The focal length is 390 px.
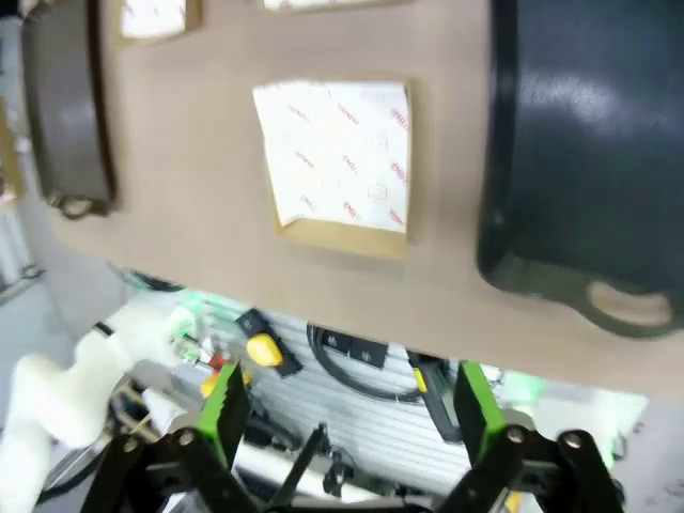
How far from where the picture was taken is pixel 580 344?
0.31 m

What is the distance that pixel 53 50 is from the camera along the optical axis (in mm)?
426

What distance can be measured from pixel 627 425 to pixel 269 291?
0.56 m

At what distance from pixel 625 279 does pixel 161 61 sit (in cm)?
51.0

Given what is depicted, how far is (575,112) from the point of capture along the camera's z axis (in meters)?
0.23

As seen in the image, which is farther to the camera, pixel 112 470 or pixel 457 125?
pixel 457 125

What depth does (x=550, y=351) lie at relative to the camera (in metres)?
0.33

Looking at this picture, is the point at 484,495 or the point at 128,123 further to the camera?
the point at 128,123

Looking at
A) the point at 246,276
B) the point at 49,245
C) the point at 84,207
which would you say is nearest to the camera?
the point at 246,276

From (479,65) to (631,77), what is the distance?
11.7 cm

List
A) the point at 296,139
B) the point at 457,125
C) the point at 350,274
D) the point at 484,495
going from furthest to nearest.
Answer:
the point at 350,274, the point at 296,139, the point at 457,125, the point at 484,495

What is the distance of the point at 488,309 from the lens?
334mm

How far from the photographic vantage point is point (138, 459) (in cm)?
8.0

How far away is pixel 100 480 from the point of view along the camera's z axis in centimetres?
7.0

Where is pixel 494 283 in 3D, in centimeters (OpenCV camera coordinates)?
(11.5, 1.5, 29.0)

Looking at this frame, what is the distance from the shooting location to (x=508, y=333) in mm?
336

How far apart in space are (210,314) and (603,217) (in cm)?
70.1

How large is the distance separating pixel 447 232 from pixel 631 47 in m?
0.21

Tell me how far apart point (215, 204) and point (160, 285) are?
0.40m

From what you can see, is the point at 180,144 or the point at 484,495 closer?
the point at 484,495

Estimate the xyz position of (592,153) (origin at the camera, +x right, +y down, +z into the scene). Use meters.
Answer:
(0.181, -0.082, 0.238)

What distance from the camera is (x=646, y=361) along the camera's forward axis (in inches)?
11.26

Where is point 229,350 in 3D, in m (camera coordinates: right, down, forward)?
(-0.246, 0.177, 0.772)
